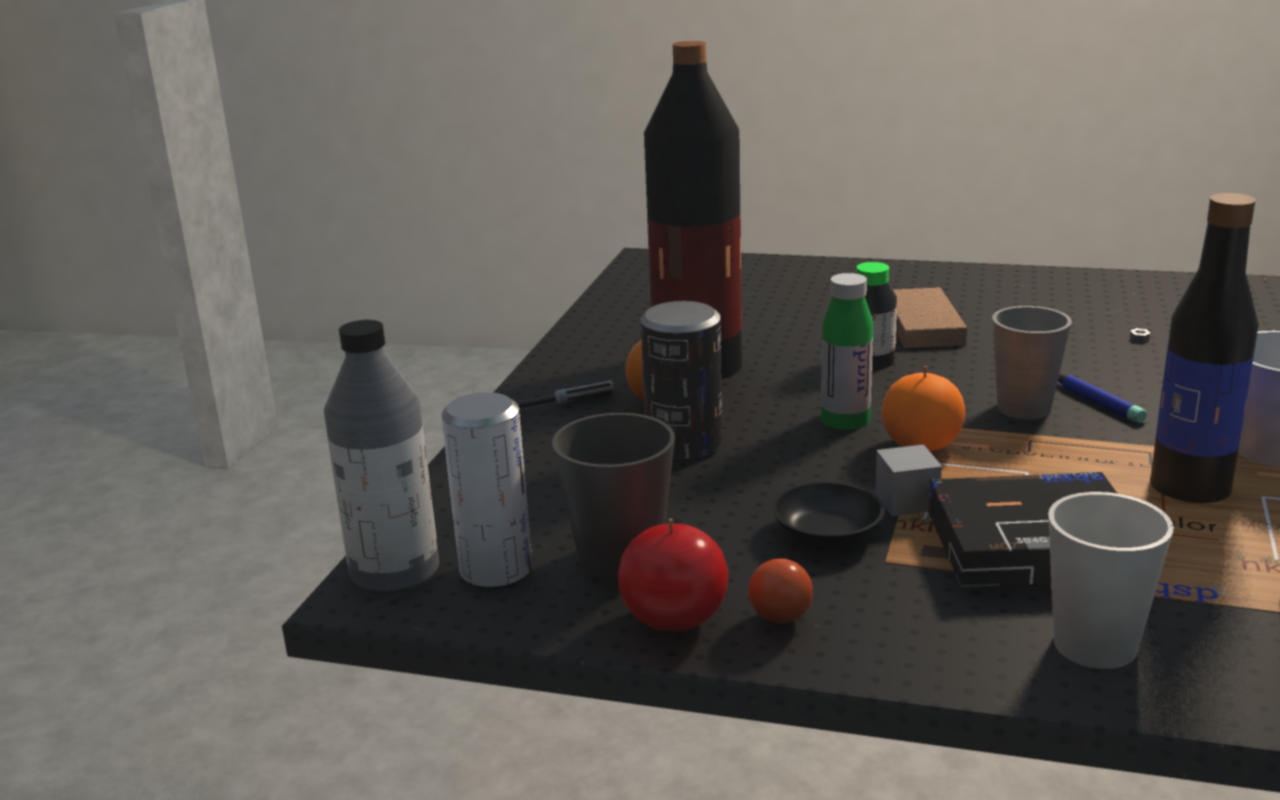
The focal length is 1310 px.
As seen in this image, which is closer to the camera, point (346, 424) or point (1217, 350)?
point (346, 424)

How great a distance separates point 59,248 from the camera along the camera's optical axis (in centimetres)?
388.7

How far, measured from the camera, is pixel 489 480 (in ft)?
2.928

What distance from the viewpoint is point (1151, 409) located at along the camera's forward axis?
1.156 meters

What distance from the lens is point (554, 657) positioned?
2.802 ft

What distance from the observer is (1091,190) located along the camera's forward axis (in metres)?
3.228

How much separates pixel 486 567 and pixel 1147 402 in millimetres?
626

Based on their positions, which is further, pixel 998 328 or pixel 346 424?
pixel 998 328

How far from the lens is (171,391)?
3.547 metres

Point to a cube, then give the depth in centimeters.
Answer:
[905,478], 99.0 centimeters

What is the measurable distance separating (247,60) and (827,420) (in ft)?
9.285

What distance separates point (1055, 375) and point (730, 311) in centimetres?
30.0

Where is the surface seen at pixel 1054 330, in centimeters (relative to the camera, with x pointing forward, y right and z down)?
(110.7, 35.2, -5.9)

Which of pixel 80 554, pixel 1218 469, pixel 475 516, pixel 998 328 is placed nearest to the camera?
pixel 475 516

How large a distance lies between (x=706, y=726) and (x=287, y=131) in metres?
2.200

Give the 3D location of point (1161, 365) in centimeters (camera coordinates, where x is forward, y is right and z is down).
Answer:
(124.3, 49.6, -3.3)

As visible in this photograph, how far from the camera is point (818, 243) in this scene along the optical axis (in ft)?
11.223

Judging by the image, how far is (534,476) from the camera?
1089 mm
